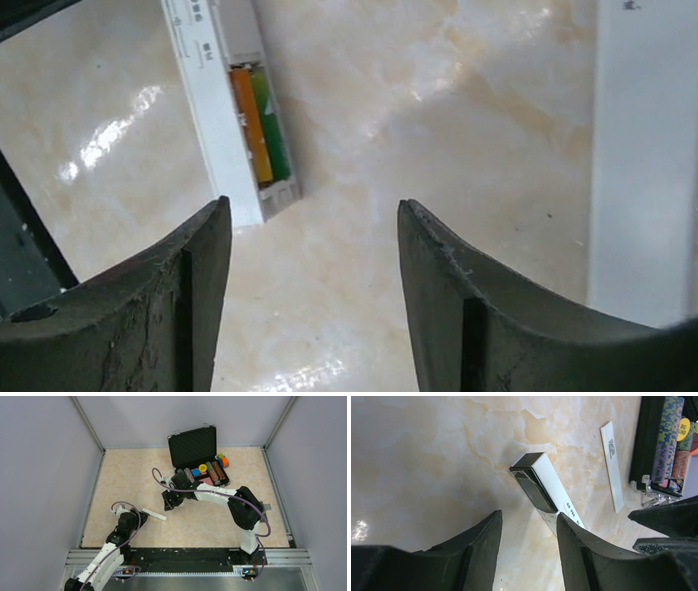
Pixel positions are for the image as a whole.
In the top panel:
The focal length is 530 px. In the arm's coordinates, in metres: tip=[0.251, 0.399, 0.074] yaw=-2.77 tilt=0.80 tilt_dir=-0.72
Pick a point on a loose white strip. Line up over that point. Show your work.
Loose white strip: pixel (660, 76)
Where the gripper would land: (381, 168)
Gap right in the image ≈ 0.088 m
Gap up in the image ≈ 0.038 m
Image right, in the arm's axes = (cos(yaw), sin(yaw)) = (cos(-2.77), sin(-2.77)) = (-0.932, -0.363)
Image up, in the arm's axes = (-sin(yaw), cos(yaw)) = (0.363, -0.932)
Move = gap right · image right + gap up · image up = 0.088 · (-0.932, -0.363) + 0.038 · (0.363, -0.932) = (-0.068, -0.067) m
New position = tip + move = (0.251, 0.399) + (-0.068, -0.067) = (0.183, 0.332) m
Length of the move = √((-0.068)² + (-0.067)²) = 0.095 m
Lined up already (within 0.02 m)? 0.095 ≥ 0.02, so no
